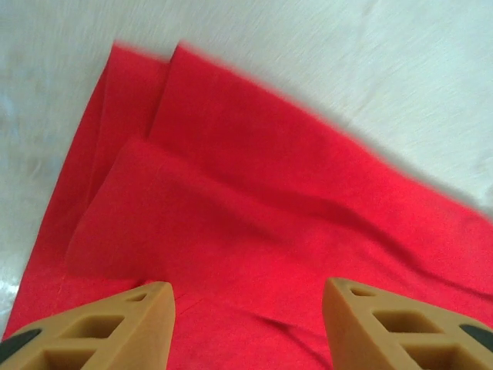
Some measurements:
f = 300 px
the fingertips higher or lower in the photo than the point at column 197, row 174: Lower.
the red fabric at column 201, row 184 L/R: Left.
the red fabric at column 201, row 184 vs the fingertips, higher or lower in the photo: Higher.
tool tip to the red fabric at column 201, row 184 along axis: 0.038 meters.
